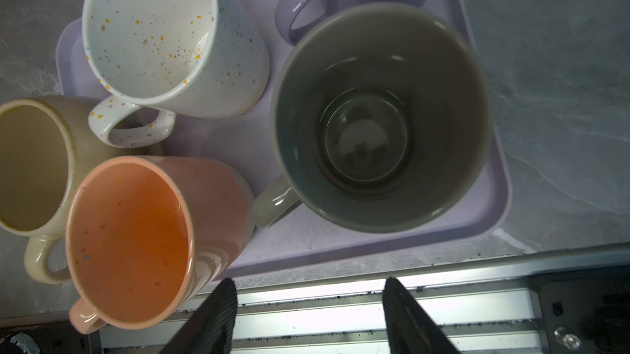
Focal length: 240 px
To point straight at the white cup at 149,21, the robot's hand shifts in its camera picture up.
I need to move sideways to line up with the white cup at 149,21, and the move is 11 cm to the left.
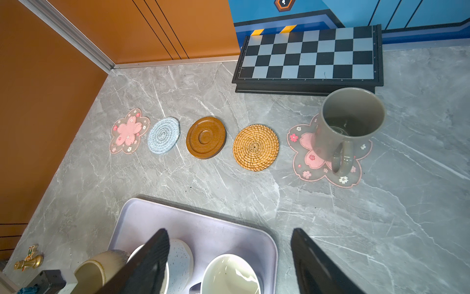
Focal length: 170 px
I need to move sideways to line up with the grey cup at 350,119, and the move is 22 cm to the right.
